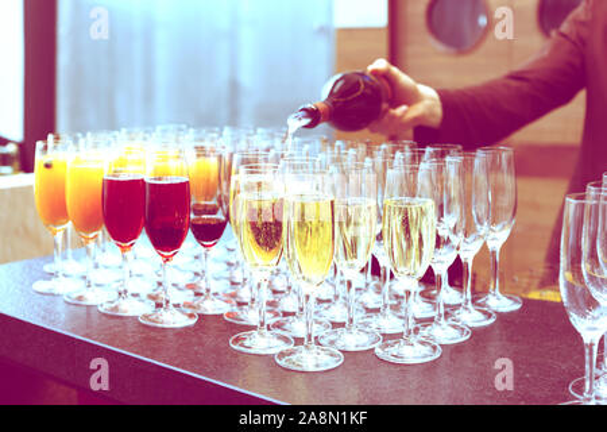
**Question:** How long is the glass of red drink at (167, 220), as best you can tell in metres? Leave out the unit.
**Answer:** 0.22

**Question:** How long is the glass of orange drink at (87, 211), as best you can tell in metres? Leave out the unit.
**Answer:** 0.20

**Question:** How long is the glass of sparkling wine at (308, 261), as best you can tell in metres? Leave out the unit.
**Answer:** 0.20

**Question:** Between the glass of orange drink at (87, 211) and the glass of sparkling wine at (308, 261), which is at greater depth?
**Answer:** glass of orange drink

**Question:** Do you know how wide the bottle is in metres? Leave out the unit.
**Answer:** 0.08

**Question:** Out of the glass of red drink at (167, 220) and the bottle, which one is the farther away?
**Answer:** bottle

